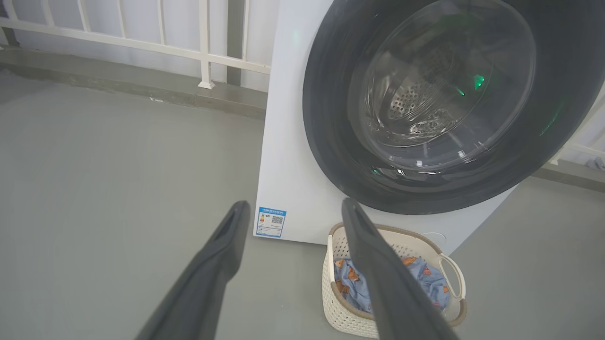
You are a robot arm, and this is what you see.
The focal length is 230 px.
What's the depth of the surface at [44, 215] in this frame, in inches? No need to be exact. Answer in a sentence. By my estimate, the surface at [44, 215] is 22 inches from the camera.
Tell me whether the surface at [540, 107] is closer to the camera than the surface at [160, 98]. yes
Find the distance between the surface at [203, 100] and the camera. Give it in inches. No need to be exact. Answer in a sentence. Along the camera's viewing axis, the surface at [203, 100] is 44 inches out.
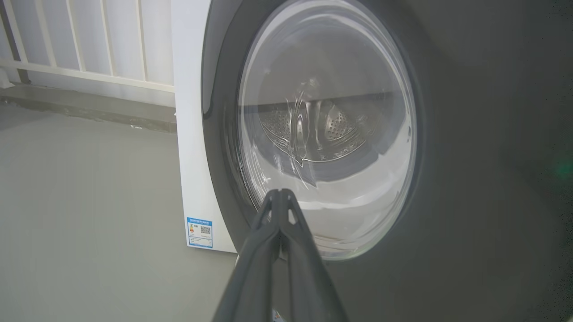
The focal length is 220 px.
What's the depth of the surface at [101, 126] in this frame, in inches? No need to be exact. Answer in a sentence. By my estimate, the surface at [101, 126] is 48 inches from the camera.
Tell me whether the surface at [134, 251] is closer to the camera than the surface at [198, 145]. no
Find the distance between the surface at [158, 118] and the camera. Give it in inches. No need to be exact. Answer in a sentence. Along the camera's viewing axis, the surface at [158, 118] is 49 inches out.
